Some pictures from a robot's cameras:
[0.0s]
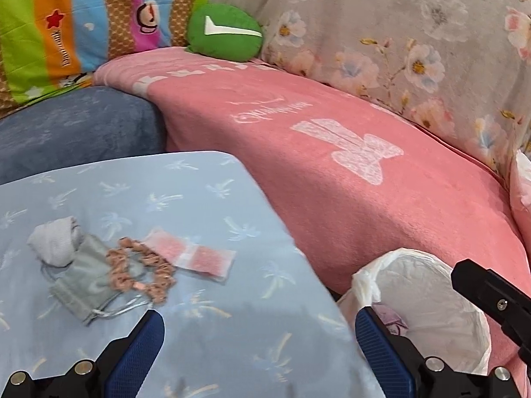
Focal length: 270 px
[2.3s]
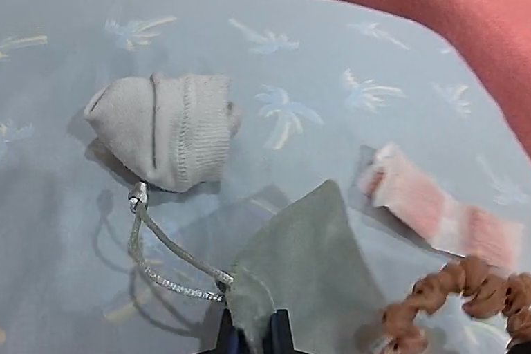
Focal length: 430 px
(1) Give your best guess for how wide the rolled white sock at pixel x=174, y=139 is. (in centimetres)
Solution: Just about 6.2 cm.
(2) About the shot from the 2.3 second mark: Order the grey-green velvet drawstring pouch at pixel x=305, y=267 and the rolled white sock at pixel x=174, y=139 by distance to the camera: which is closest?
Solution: The grey-green velvet drawstring pouch, I think.
